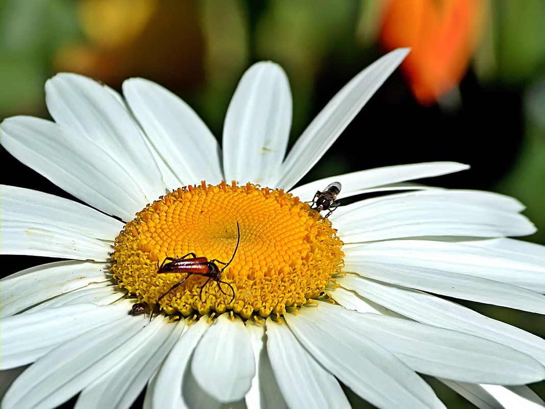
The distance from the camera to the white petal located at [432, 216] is 115 mm.
